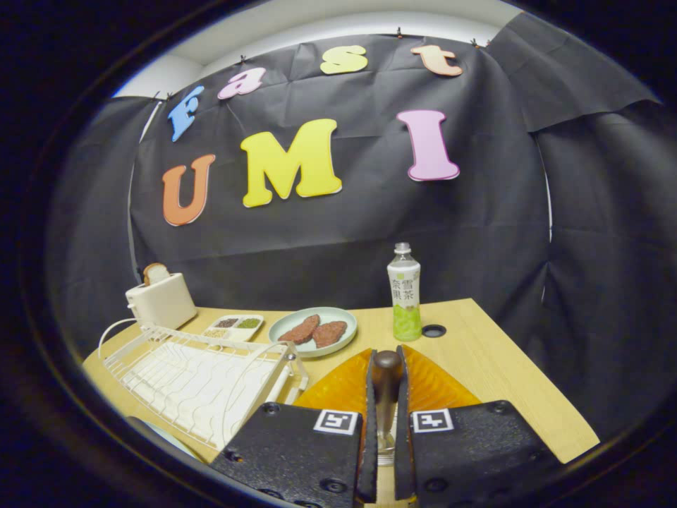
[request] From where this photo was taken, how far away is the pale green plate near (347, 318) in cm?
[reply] 52.8 centimeters
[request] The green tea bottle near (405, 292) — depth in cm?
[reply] 37.6 centimeters
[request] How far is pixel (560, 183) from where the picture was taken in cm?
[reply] 43.0 centimeters
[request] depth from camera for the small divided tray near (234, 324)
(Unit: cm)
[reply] 54.0 centimeters
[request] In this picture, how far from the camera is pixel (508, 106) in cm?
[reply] 48.9 centimeters
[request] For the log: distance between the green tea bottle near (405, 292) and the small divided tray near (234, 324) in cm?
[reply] 45.8 centimeters
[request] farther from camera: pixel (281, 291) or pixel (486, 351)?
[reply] pixel (281, 291)
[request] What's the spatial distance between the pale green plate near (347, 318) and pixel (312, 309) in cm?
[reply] 10.7 centimeters
